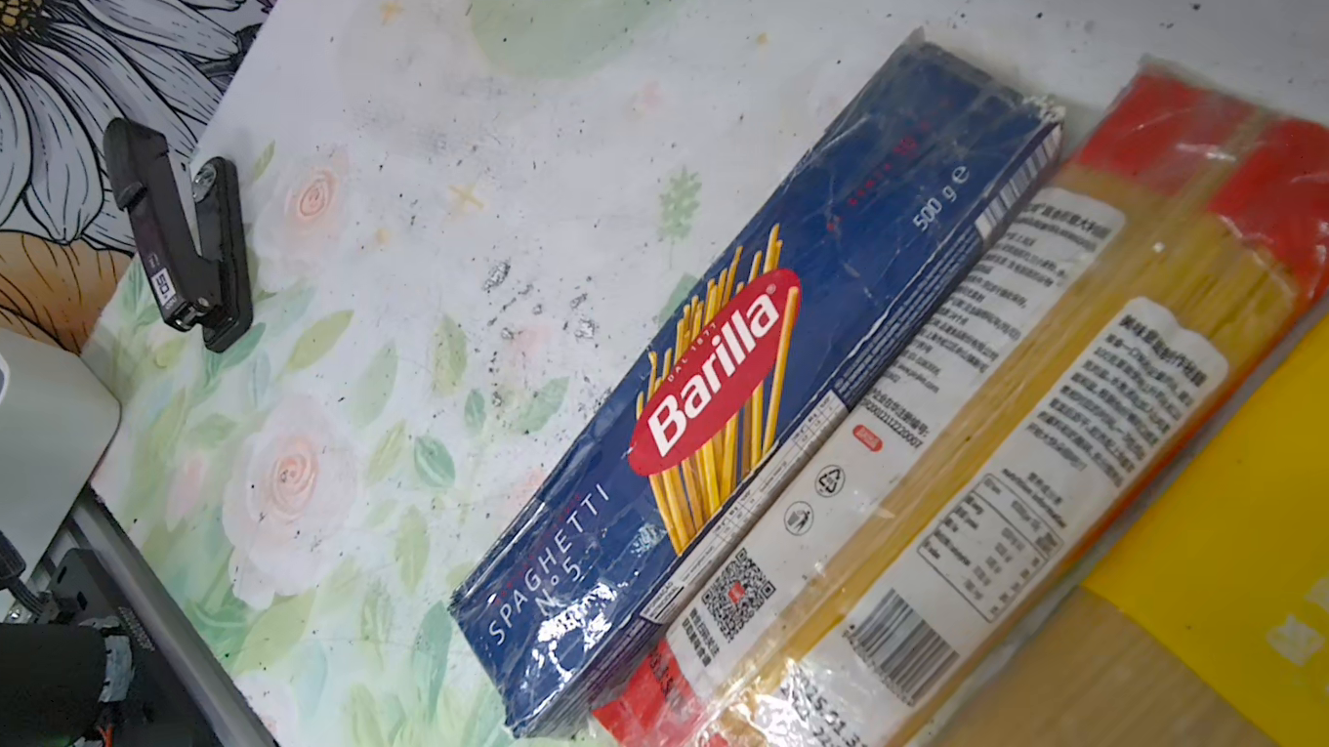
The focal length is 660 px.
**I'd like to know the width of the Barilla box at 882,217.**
7.3 cm.

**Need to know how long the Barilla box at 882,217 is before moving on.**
26.1 cm.

